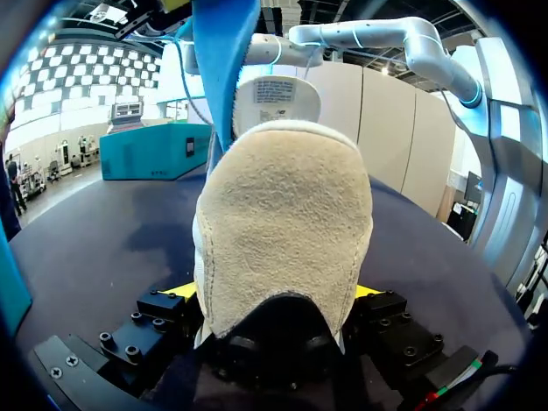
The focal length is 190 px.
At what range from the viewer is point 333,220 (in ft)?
0.21

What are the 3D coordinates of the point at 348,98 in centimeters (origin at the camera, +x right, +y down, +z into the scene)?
(88.3, -127.2, 180.3)

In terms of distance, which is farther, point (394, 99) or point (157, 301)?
point (394, 99)

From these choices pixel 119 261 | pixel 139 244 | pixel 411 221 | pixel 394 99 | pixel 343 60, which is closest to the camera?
pixel 119 261

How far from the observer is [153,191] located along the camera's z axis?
12.94 inches

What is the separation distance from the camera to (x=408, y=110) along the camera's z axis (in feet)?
5.53

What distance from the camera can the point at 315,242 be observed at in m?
0.06

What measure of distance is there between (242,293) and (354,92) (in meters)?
2.39

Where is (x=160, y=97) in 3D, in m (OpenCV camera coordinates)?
(-1.016, -0.984, 1.232)

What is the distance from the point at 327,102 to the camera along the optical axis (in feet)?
6.15

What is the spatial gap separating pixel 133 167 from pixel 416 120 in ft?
9.17

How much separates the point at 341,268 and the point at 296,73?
2.46 m

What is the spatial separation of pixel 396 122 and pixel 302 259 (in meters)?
2.54

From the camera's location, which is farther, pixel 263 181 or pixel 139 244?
pixel 139 244

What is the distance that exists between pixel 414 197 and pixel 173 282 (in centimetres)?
289.8

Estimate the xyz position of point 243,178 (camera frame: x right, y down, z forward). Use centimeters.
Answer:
(-1.0, -0.9, 6.2)

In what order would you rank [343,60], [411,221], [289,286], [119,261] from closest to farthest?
[289,286] < [119,261] < [411,221] < [343,60]

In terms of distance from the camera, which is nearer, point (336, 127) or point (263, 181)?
point (263, 181)

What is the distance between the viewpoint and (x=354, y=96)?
1.78 meters

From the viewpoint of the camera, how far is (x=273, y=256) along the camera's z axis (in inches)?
2.43

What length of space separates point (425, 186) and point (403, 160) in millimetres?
560

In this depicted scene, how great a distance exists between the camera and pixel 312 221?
63mm

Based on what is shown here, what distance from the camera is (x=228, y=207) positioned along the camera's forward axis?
0.06m
